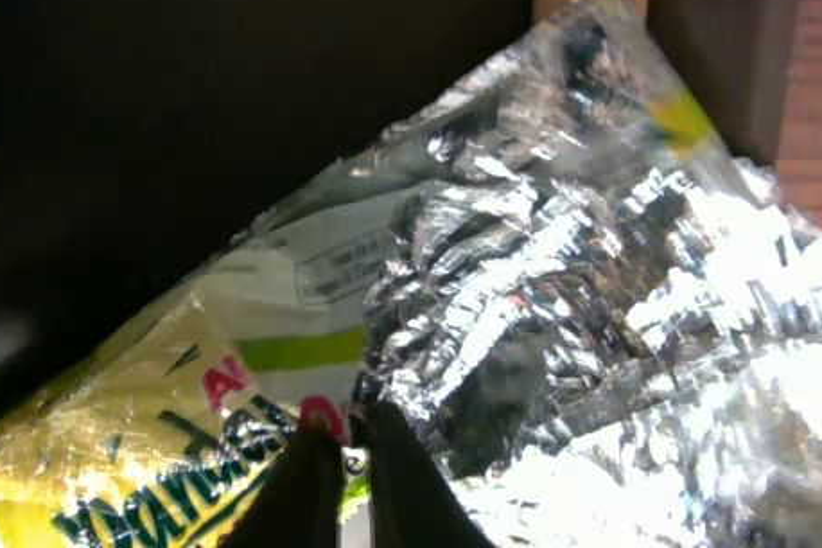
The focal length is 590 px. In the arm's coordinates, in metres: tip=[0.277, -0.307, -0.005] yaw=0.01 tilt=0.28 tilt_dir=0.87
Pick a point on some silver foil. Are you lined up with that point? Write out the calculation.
Silver foil: at (612, 353)
Going straight down, the gripper lands at: (346, 432)
Error right in the picture ≈ 0.037 m
Error up in the picture ≈ 0.017 m
Picture right, in the arm's axes = (cos(yaw), sin(yaw)) = (cos(0.01), sin(0.01)) = (1.000, 0.010)
Picture up, in the arm's axes = (-sin(yaw), cos(yaw)) = (-0.010, 1.000)
Move = error right × picture right + error up × picture up = 0.037 × (1.000, 0.010) + 0.017 × (-0.010, 1.000) = (0.037, 0.017) m
New position = tip + move = (0.277, -0.307) + (0.037, 0.017) = (0.314, -0.290) m
Distance to move = √(0.037² + 0.017²) = 0.041 m
Lined up (within 0.02 m)? 0.041 ≥ 0.02, so no
